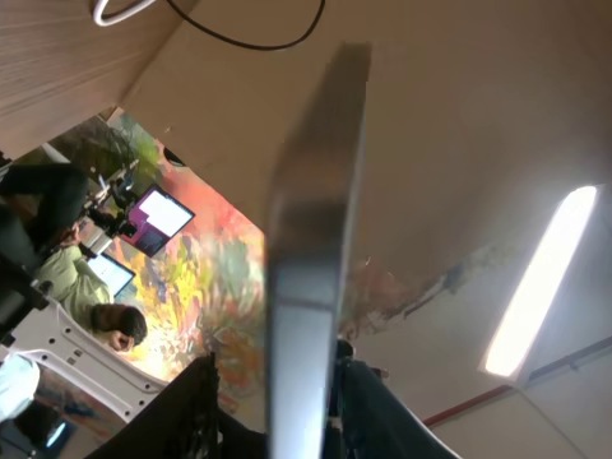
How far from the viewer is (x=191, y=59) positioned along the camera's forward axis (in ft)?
2.61

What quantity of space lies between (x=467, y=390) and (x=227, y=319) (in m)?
1.80

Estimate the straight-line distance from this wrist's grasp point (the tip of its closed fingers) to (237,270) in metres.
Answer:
2.92

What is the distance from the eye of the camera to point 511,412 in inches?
105.74

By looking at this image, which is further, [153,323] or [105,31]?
[153,323]

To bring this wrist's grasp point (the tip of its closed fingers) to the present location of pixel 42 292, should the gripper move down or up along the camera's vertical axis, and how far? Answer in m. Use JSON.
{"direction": "down", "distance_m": 0.037}

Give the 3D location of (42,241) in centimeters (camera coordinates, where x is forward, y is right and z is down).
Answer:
(158.8, -105.1, 4.8)

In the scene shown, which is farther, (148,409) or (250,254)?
(250,254)

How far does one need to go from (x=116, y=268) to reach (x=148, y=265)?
1.533 feet

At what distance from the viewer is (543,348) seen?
270.5 centimetres

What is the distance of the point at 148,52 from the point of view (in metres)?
0.73

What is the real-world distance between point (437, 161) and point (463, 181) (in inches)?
2.99

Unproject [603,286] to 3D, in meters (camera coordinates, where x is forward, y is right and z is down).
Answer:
(2.634, 1.845, 0.353)

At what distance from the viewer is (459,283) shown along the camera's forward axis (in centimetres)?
314.7

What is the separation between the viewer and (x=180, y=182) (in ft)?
8.15

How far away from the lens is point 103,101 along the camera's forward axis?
0.73 metres

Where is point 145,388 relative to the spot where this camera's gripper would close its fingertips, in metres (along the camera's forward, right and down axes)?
(0.370, -0.179, 0.149)

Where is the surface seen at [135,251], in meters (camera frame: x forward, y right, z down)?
(2.685, -1.131, 0.148)

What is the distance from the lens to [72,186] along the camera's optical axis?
61.13 inches

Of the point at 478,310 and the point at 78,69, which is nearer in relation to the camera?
the point at 78,69

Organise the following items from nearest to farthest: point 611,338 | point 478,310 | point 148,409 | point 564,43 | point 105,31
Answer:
point 148,409, point 105,31, point 564,43, point 611,338, point 478,310

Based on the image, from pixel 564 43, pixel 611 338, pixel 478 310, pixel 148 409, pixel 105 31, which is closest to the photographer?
pixel 148 409

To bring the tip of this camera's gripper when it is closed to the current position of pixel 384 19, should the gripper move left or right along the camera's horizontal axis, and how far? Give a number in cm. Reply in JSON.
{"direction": "right", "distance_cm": 14.5}

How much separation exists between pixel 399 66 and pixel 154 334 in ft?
9.64

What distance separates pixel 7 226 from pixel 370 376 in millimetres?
1548

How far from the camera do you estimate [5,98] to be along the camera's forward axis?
40.7cm

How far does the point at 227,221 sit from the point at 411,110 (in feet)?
6.65
